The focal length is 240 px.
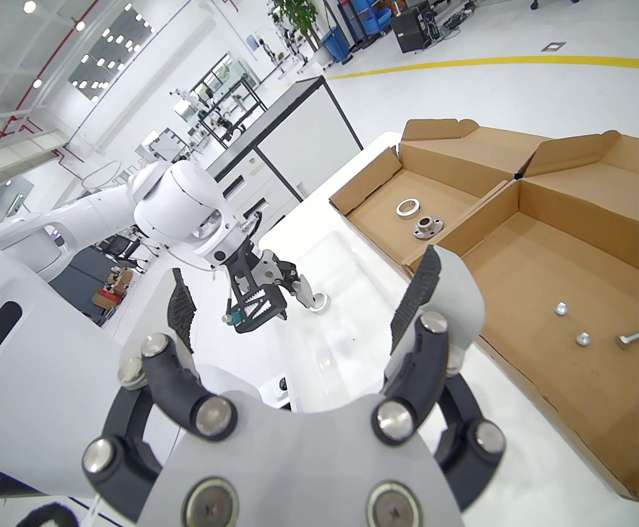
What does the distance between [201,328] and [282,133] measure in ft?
6.166

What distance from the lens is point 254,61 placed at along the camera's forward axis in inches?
185.28

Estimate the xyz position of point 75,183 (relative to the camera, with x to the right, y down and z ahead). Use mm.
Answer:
(-4927, -1580, 5019)

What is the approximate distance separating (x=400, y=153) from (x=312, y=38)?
5.534m

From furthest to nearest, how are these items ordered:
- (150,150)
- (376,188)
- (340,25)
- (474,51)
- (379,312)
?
(150,150)
(340,25)
(474,51)
(376,188)
(379,312)

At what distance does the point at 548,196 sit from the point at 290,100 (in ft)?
3.014

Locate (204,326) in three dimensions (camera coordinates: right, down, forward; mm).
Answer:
(-899, 625, 2161)

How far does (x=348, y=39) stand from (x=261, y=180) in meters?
5.078

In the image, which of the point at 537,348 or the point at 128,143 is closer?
the point at 537,348

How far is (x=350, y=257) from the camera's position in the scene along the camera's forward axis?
55.4 centimetres

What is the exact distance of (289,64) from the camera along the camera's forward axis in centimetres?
467.9

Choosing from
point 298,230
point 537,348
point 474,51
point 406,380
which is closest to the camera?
point 406,380

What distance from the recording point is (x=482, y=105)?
5.246 feet

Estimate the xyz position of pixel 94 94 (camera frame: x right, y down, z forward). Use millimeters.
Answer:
(-4112, -3198, 4456)

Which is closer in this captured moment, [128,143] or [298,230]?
[298,230]

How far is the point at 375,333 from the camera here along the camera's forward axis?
40.8 centimetres

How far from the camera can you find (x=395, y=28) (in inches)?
112.50

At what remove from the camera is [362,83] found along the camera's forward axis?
10.877ft

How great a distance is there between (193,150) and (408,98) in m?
4.205

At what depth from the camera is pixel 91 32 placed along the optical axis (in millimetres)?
3798

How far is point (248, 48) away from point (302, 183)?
528.0cm

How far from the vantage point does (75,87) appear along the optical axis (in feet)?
14.133

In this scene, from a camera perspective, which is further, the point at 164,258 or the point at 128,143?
the point at 128,143
